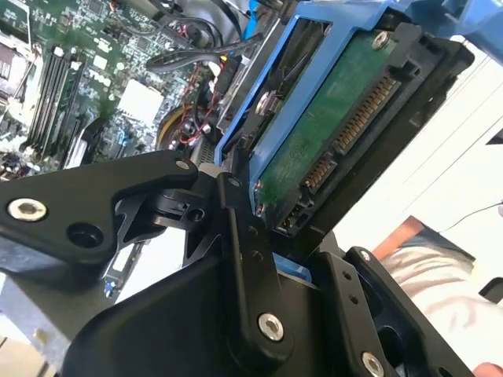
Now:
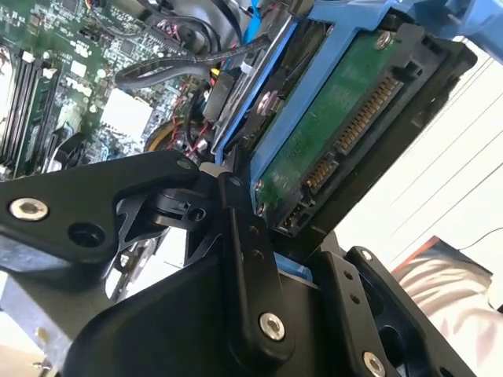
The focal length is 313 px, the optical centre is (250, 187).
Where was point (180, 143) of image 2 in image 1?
[187, 126]
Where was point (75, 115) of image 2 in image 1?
[96, 102]
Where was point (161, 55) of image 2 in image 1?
[172, 50]
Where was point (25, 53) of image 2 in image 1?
[57, 48]
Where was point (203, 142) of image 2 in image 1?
[207, 127]
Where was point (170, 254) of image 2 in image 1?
hidden
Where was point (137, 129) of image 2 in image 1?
[150, 116]
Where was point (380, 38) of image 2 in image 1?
moved
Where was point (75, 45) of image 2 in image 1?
[98, 41]
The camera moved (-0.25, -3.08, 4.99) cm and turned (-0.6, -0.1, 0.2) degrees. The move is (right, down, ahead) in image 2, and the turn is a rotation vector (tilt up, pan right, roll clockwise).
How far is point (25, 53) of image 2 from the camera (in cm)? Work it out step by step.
Same point in image 1: (57, 48)
Lens distortion: small
Without the rotation = (57, 48) rotated by (0.6, 0.1, -0.2) degrees = (56, 45)
Shift in x = 56 - 25 = 31 px
Pixels from centre = 56 - 250 = -194 px
Depth = (focal length * move right - pixels from centre * move ahead) / shift = (313 * (-0.25) - (-194) * 4.99) / 31 = (-78.25 - (-968.06)) / 31 = 889.81 / 31 = 28.7 cm
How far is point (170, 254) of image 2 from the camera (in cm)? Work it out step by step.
Same point in image 1: hidden, so can't triangulate
Depth: about 25.5 cm
